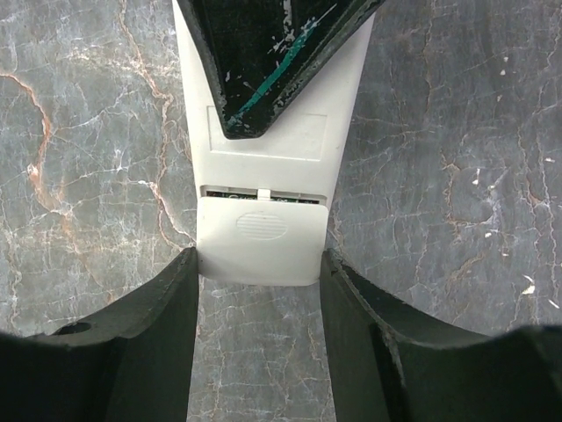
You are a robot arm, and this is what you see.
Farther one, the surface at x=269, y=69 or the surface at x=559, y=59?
The surface at x=559, y=59
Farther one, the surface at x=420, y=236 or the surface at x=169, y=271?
The surface at x=420, y=236
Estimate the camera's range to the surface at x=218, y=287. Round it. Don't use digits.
Twenty-one centimetres
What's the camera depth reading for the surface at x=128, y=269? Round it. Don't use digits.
Twenty-one centimetres
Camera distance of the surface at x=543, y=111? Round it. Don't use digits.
Twenty-two centimetres
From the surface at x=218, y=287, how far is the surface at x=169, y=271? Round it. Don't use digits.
Ten centimetres
